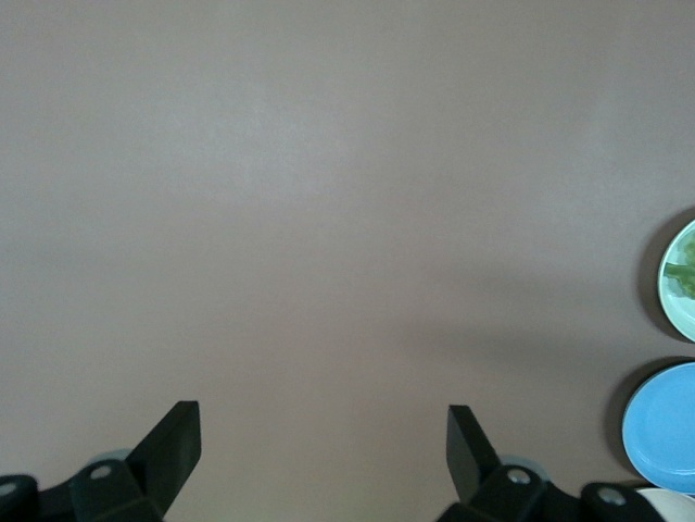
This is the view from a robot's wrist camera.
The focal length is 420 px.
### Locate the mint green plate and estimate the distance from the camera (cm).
column 672, row 314, 57.6 cm

